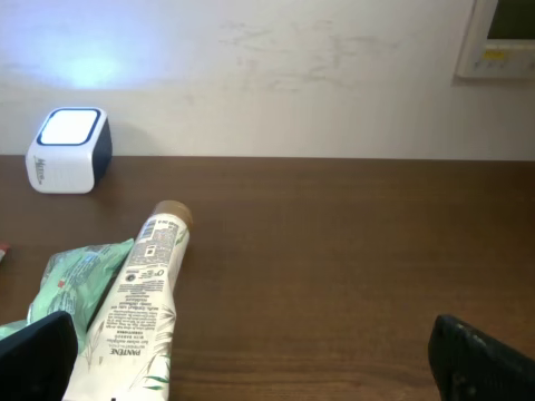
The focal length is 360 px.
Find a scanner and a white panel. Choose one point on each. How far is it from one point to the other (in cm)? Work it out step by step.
Scanner: pixel (66, 149), depth ≈ 48.5 cm
White panel: pixel (527, 40), depth ≈ 54.2 cm
Offset across the image ≈ 69.0 cm
Depth offset = 54.2 − 48.5 = 5.7 cm
Straight-line distance = √(offset across the image² + depth offset²) = √(69.0² + 5.7²) = 69.2 cm
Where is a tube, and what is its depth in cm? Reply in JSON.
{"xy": [145, 301], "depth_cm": 28.2}
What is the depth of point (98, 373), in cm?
24.2
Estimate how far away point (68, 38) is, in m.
0.54
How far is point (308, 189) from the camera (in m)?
0.53
